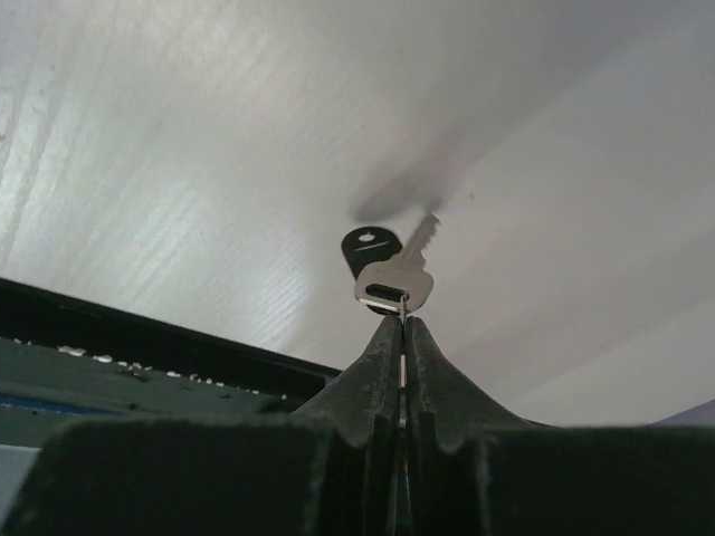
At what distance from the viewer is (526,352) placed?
29.2cm

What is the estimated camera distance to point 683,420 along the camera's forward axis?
452 mm

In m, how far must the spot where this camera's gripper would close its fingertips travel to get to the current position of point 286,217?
0.065

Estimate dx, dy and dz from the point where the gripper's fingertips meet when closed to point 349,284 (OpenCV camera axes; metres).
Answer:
(-0.017, -0.010, 0.073)

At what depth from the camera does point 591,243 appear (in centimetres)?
21.2

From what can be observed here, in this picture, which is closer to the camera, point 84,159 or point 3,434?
point 84,159

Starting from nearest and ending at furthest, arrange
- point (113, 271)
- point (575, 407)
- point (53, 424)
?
1. point (113, 271)
2. point (53, 424)
3. point (575, 407)

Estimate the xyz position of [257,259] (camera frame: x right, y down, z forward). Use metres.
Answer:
(-0.040, -0.003, 0.203)

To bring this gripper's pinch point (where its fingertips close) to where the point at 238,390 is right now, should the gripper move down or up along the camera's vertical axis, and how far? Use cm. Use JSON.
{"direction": "down", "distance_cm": 5.4}

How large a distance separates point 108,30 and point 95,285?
11.3 centimetres

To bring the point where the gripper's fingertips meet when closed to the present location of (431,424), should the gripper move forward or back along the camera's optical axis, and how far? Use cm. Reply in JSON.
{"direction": "back", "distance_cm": 8.1}

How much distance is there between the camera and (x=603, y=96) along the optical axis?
0.151 m

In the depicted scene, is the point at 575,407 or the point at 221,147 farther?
the point at 575,407

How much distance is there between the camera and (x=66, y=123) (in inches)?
5.85

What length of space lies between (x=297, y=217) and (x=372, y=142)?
0.143ft

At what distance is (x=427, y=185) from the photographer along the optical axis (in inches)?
6.99

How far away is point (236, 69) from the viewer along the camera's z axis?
0.454ft

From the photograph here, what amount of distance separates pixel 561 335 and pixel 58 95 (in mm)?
264

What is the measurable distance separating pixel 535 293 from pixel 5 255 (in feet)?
0.748

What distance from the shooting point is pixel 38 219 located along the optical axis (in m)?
0.178

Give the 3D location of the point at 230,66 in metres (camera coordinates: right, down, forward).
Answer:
(-0.035, -0.056, 0.137)

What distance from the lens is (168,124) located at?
151 millimetres

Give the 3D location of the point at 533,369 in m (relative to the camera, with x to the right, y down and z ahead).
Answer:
(0.119, 0.068, 0.313)

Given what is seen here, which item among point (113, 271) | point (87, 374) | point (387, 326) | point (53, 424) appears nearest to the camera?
point (387, 326)

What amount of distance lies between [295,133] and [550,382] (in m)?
0.269

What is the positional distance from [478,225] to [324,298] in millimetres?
80

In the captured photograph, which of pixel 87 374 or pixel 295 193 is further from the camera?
pixel 87 374
